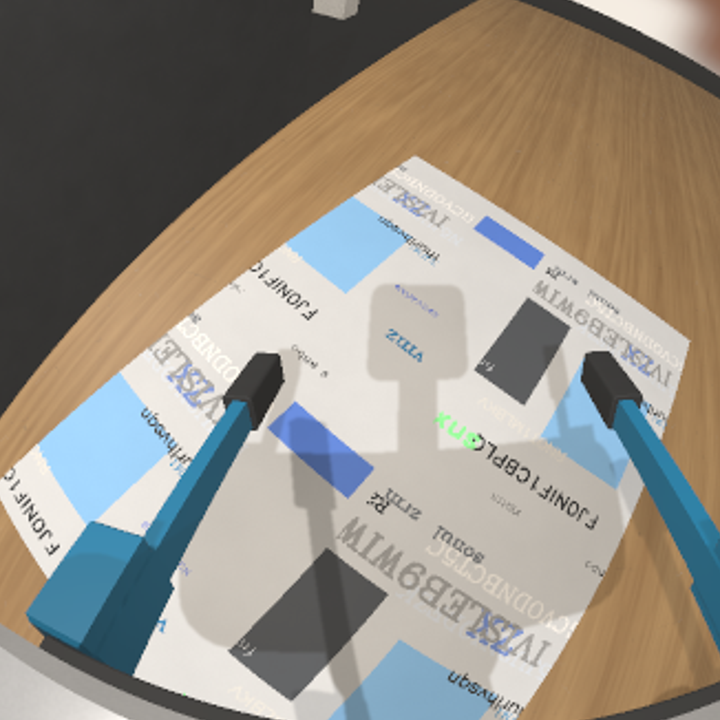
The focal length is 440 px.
closer one (the surface at 509,537, the surface at 416,65): the surface at 509,537
measured distance the surface at 687,394 to the surface at 509,537: 5.2 in
measured depth of the surface at 703,237: 10.2 in
range to the surface at 687,394: 7.7 in
the surface at 60,233 distance to camera: 19.7 in
sensor-to-surface at 392,657 distance: 5.4 in
